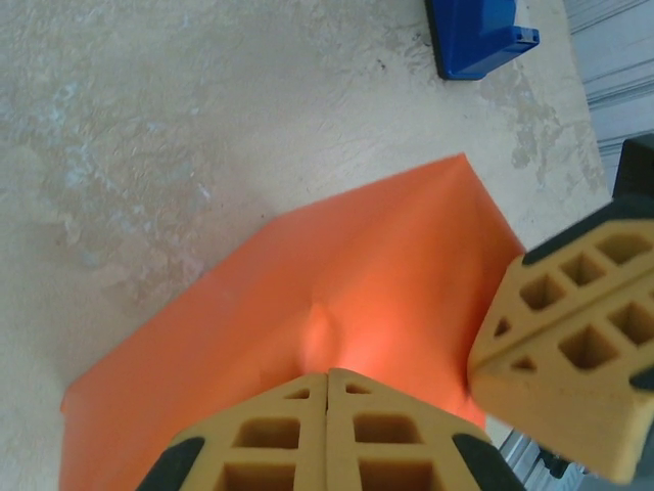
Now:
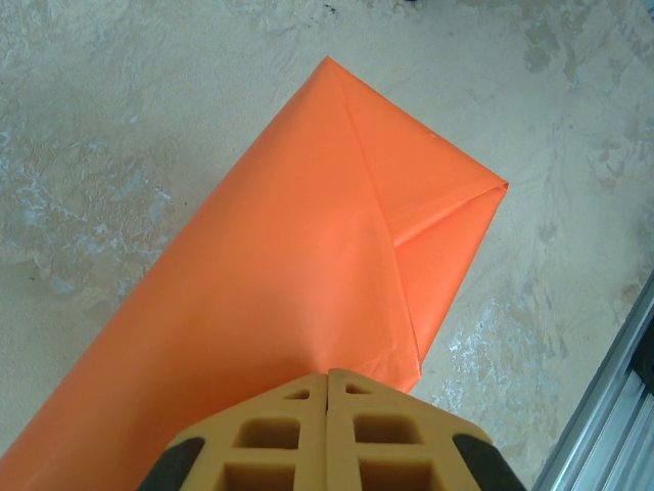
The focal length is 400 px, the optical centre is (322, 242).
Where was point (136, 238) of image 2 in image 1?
[169, 227]
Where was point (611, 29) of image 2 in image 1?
[573, 150]
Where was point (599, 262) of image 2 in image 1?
hidden
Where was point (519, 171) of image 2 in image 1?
hidden
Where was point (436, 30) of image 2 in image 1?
[456, 110]
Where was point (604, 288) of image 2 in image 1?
hidden
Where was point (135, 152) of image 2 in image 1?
[188, 143]
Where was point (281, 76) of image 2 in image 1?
[330, 111]
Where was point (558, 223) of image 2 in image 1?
hidden
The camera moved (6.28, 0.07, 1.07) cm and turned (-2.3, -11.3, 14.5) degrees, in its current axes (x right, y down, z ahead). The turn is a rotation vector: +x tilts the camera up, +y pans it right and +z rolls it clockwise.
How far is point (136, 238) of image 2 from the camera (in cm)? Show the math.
In image 1: (169, 227)
Lens distortion: small
Corrected for the turn = (169, 227) rotated by (2.3, 11.3, -14.5) degrees = (252, 239)
Disparity in x = 252 - 136 = 116 px
Pixels from centre = 252 - 322 = -70 px
Depth = (focal length * move right - pixels from centre * move ahead) / disparity = (400 * 6.28 - (-70) * 1.07) / 116 = (2512 - (-74.9)) / 116 = 2586.9 / 116 = 22.3 cm
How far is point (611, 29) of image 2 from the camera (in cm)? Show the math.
In image 1: (573, 150)
Lens distortion: small
Corrected for the turn = (573, 150) rotated by (2.3, 11.3, -14.5) degrees = (663, 35)
Disparity in x = 663 - 611 = 52 px
Pixels from centre = 663 - 322 = 341 px
Depth = (focal length * move right - pixels from centre * move ahead) / disparity = (400 * 6.28 - 341 * 1.07) / 52 = (2512 - 364.87) / 52 = 2147.13 / 52 = 41.3 cm
